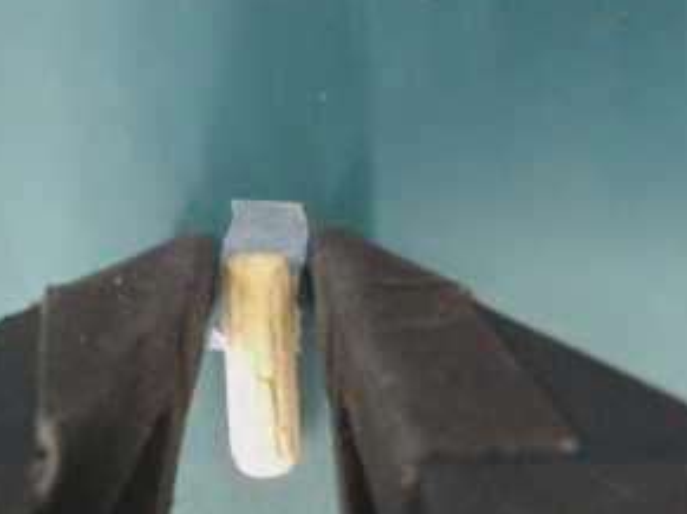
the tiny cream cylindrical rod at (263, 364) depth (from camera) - 17.9 centimetres
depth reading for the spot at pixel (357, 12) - 17.6 centimetres
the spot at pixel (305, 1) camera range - 17.6 centimetres
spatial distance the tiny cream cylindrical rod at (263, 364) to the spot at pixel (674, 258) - 5.1 centimetres
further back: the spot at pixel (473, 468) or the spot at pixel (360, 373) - the spot at pixel (360, 373)
